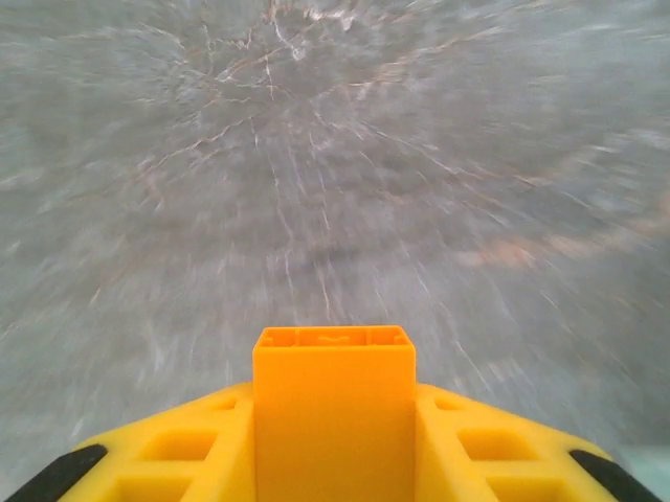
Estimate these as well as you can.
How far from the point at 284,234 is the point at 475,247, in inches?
3.2
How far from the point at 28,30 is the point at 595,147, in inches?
9.9
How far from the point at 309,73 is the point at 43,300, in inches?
5.8
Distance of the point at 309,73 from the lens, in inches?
7.0
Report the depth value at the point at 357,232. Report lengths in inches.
6.9
